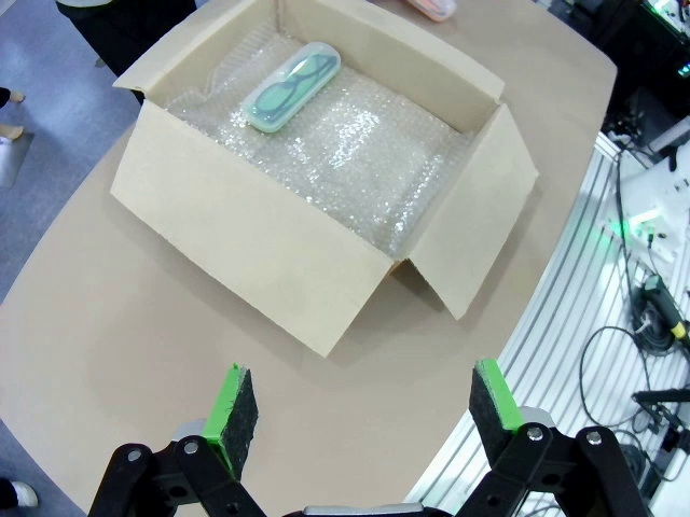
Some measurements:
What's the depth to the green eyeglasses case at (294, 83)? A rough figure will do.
48 cm.
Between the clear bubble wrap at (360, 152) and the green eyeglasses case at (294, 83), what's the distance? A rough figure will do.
13 cm.
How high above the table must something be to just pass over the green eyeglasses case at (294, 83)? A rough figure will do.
4 cm.
